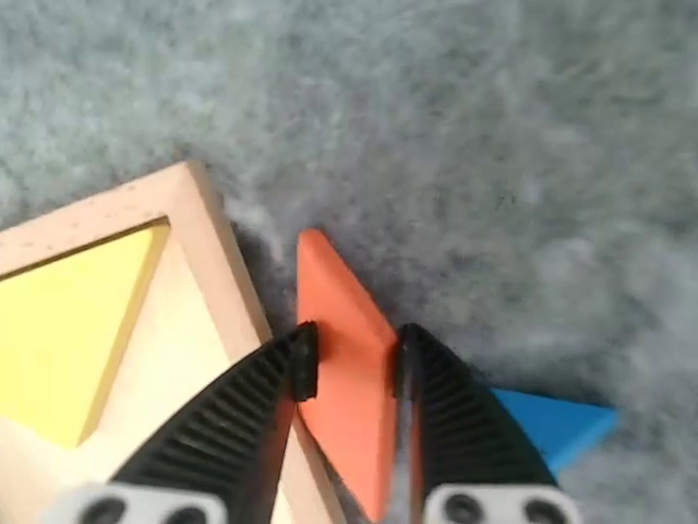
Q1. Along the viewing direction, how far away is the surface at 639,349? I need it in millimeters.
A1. 119 millimetres

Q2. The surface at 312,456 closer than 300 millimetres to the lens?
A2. Yes

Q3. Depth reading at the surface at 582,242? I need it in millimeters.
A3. 114 millimetres

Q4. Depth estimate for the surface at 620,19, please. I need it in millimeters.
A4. 101 millimetres

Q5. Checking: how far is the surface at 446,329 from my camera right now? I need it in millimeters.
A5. 124 millimetres

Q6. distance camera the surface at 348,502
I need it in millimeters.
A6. 142 millimetres

